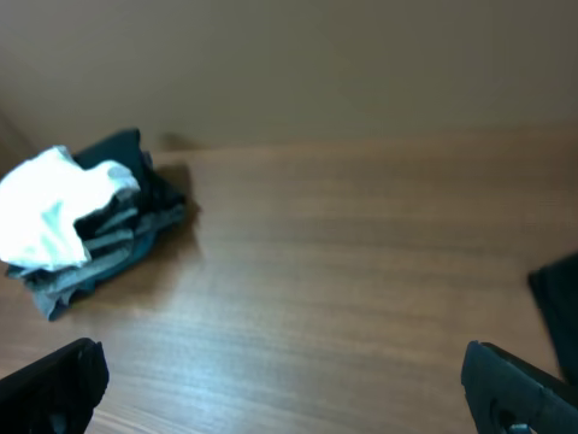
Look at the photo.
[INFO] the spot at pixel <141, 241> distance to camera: 65 cm
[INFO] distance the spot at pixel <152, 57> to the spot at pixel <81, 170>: 23 cm
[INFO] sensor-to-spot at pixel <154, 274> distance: 65 cm
